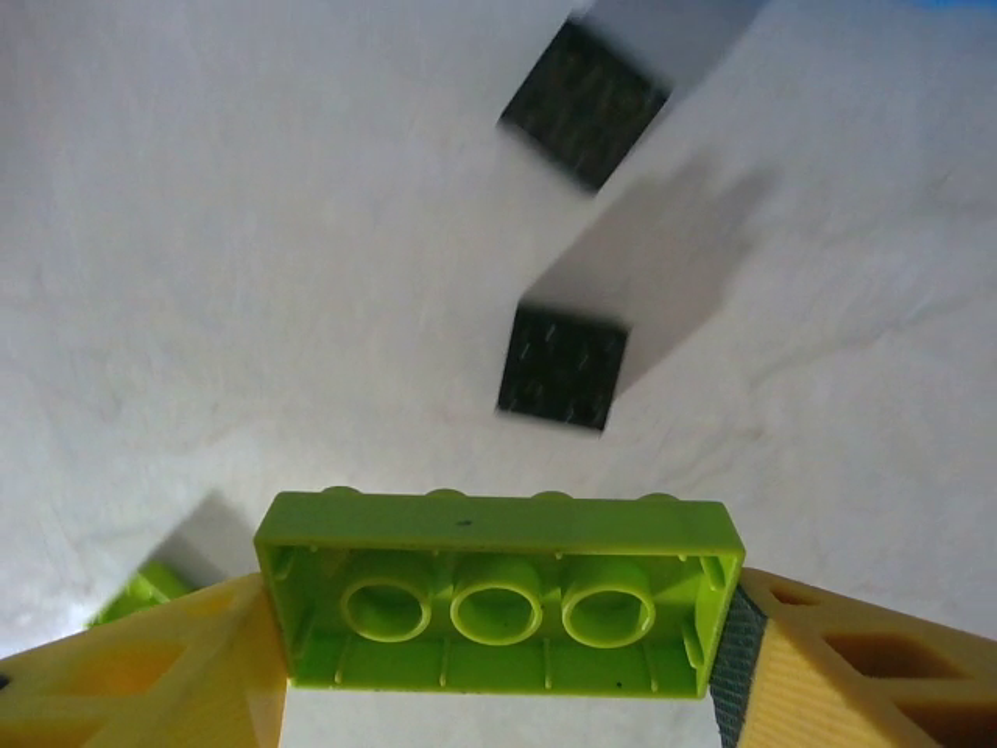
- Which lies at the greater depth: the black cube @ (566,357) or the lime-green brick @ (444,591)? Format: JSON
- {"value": "black cube"}
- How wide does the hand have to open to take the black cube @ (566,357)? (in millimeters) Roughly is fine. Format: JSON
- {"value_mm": 31}
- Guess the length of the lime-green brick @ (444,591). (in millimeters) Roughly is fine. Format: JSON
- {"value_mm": 62}
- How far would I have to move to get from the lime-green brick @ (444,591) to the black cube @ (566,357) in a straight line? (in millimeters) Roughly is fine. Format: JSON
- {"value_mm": 89}
